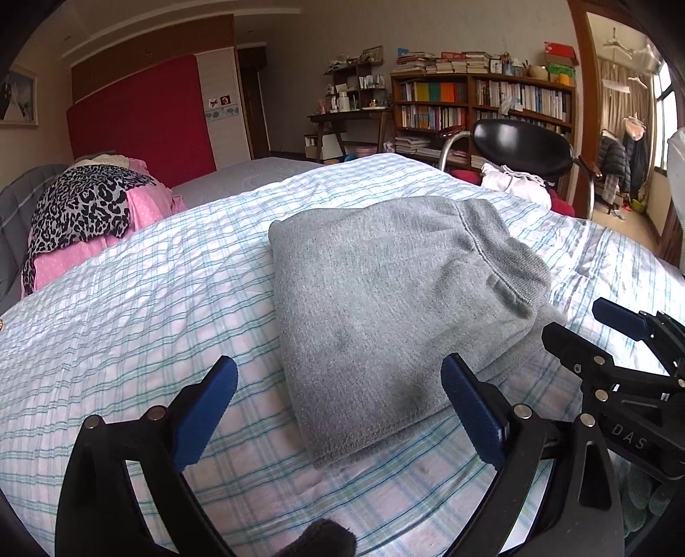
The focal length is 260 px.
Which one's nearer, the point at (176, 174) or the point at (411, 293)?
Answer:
The point at (411, 293)
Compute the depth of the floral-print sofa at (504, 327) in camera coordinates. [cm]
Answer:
I can't see the floral-print sofa here.
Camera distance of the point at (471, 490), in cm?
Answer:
9.8 centimeters
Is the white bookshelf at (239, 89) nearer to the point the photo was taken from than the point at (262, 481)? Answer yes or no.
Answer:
I don't see a white bookshelf.
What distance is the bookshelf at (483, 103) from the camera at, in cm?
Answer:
140.7 centimeters
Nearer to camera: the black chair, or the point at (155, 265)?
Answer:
The point at (155, 265)
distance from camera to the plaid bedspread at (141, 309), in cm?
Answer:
28.9 centimeters
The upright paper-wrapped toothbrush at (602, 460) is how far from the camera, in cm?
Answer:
I can't tell, because I don't see any upright paper-wrapped toothbrush.
